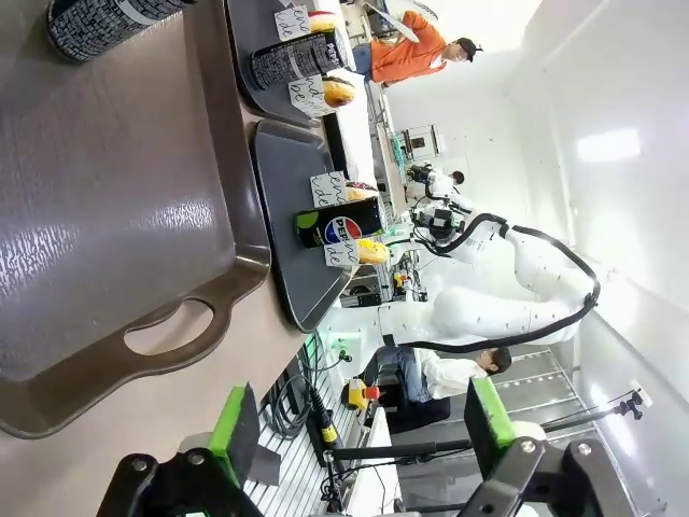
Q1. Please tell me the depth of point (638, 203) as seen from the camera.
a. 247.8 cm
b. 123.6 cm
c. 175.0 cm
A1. a.

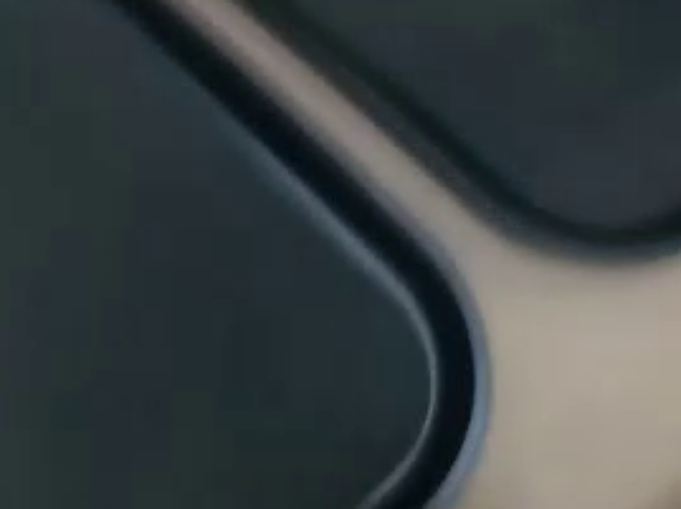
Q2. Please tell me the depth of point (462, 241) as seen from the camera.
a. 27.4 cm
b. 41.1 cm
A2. a.

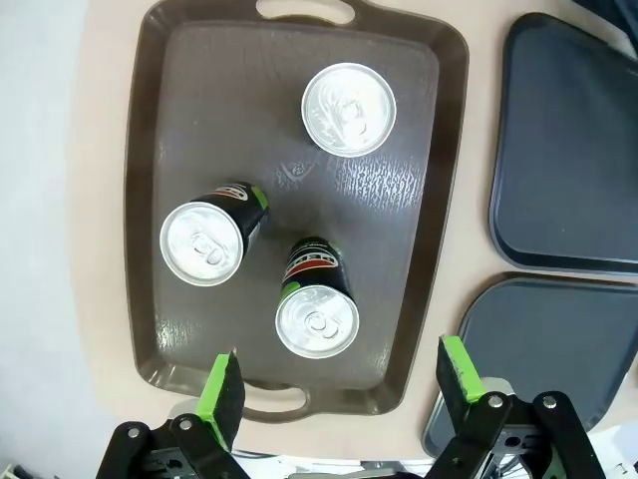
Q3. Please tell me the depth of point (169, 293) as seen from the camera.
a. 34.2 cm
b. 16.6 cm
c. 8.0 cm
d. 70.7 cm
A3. a.

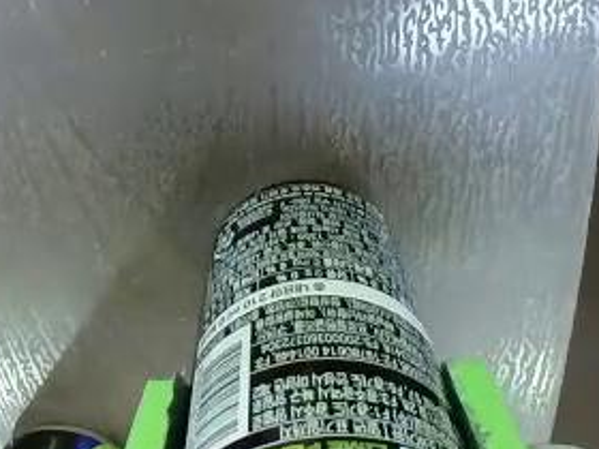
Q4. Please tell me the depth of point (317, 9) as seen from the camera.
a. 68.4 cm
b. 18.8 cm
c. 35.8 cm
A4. b.

